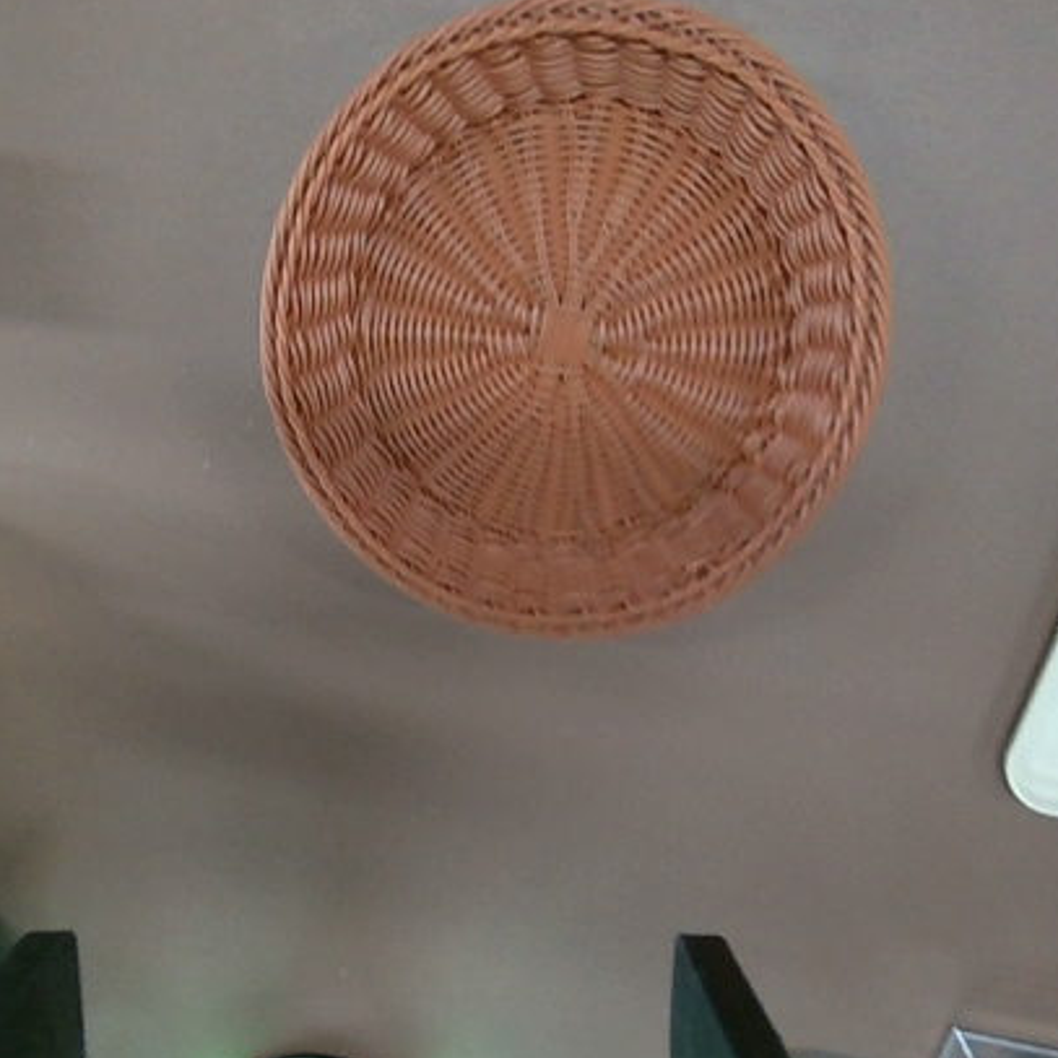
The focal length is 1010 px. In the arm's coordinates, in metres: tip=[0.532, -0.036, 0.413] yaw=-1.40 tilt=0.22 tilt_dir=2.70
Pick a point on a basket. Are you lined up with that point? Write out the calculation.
Basket: at (575, 308)
Going straight down, the gripper lands at: (526, 470)
Error right in the picture ≈ 0.023 m
Error up in the picture ≈ 0.083 m
Picture right, in the arm's axes = (cos(yaw), sin(yaw)) = (cos(-1.40), sin(-1.40)) = (0.170, -0.985)
Picture up, in the arm's axes = (-sin(yaw), cos(yaw)) = (0.985, 0.170)
Move = error right · picture right + error up · picture up = 0.023 · (0.170, -0.985) + 0.083 · (0.985, 0.170) = (0.086, -0.009) m
New position = tip + move = (0.532, -0.036) + (0.086, -0.009) = (0.618, -0.045) m
Distance to move = √(0.086² + (-0.009)²) = 0.086 m
Lined up (within 0.02 m)? 0.086 ≥ 0.02, so no
